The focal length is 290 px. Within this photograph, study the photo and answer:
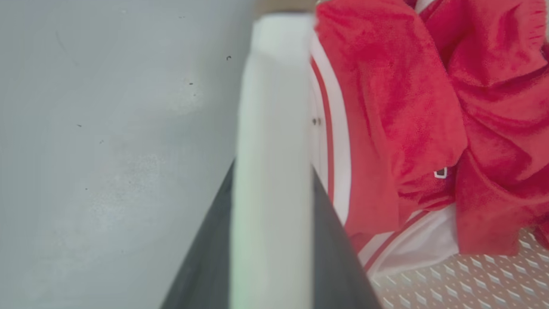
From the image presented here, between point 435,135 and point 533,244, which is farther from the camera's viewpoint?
point 533,244

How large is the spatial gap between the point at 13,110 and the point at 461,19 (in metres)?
0.30

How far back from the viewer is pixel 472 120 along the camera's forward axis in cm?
18.1

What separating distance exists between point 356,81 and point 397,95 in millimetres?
27

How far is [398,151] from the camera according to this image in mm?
188

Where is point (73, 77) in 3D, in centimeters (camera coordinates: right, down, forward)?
(-14.2, -5.4, 20.2)

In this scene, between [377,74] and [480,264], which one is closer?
[377,74]

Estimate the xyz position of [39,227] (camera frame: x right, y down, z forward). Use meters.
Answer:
(-0.180, 0.056, 0.226)

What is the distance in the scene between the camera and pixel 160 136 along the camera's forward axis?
0.22m

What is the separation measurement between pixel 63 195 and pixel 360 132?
22.3 centimetres

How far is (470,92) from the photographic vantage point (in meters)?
0.17

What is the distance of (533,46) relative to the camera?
5.79 inches

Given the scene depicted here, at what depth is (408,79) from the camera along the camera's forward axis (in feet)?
0.58

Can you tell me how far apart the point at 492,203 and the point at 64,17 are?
0.32 metres

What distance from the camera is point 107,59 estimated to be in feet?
0.66

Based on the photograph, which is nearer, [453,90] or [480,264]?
[453,90]

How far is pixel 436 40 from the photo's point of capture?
0.17 m
